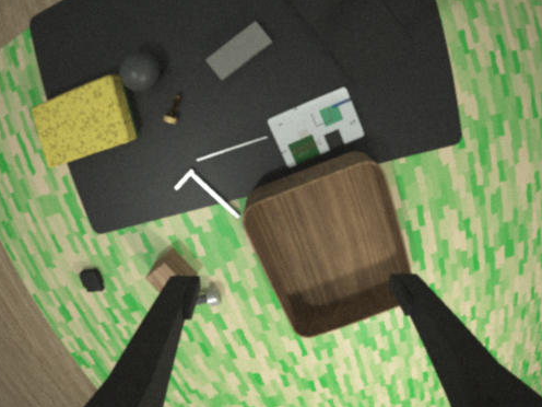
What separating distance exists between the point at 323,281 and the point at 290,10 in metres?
0.298

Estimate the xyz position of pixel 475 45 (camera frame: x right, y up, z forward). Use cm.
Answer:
(22.5, 17.2, 31.8)

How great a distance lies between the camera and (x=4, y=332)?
123.1 cm

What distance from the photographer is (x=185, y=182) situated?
0.367 metres

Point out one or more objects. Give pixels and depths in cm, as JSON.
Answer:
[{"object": "card", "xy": [316, 127], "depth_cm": 35.1}, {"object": "hex key", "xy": [208, 189], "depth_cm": 36.8}, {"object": "sponge", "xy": [84, 120], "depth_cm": 31.9}, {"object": "bolt", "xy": [172, 112], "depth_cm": 33.7}, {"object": "block", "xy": [238, 50], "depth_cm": 31.4}, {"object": "tray", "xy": [328, 243], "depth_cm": 39.0}]

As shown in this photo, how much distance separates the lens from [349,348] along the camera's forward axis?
0.446 metres

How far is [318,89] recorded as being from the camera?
13.33 inches

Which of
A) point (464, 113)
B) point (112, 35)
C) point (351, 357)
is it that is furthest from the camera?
point (351, 357)

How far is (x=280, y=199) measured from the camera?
14.70 inches

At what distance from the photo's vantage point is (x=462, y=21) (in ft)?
1.017

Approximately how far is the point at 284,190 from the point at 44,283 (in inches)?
14.37

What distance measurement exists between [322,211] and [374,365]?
0.836ft

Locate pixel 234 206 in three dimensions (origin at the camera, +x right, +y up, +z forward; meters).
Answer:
(-0.039, -0.003, 0.380)

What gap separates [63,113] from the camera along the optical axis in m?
0.316

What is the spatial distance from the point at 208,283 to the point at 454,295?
0.320 m

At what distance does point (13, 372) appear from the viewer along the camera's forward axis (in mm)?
1324

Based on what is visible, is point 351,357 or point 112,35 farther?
point 351,357
